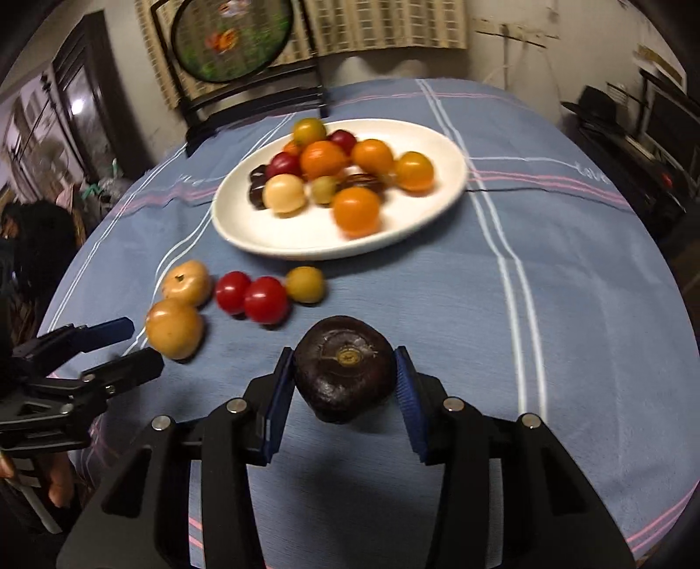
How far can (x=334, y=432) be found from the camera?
0.129 meters

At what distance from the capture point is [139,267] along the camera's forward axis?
0.261m

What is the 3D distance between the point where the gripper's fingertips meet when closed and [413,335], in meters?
0.047

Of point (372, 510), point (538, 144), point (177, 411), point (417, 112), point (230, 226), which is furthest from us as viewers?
point (417, 112)

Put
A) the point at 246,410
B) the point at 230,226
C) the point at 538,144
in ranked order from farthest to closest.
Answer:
the point at 538,144
the point at 230,226
the point at 246,410

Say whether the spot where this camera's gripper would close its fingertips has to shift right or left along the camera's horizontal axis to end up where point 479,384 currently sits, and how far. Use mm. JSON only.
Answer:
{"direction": "right", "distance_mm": 72}

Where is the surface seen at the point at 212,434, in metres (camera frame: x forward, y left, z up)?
(0.060, 0.038, -0.041)

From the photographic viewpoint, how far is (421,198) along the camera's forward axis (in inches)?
8.93

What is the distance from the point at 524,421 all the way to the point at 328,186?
0.729 ft

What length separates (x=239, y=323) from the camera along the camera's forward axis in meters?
0.184

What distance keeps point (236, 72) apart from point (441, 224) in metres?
0.578

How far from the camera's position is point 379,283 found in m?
0.182

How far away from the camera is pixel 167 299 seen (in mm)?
163

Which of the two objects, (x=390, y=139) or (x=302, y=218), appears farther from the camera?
(x=390, y=139)

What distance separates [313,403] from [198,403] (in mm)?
103

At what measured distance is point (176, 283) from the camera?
0.186 meters

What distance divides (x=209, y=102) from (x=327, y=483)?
72.7cm

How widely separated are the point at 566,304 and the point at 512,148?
232 mm

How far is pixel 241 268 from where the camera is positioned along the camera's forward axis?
222mm

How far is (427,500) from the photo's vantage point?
9.7 centimetres

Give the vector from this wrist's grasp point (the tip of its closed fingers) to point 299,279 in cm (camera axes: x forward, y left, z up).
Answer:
(4.5, 3.2, 4.1)

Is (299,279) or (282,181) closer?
(299,279)

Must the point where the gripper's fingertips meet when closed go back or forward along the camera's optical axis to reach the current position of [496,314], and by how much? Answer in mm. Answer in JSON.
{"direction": "forward", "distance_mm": 20}

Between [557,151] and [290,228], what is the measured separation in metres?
0.367

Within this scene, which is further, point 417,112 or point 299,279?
point 417,112

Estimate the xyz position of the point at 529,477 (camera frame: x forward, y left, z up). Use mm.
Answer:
(42, -45, -47)

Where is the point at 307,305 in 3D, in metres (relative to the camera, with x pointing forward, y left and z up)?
(0.183, 0.027, -0.013)
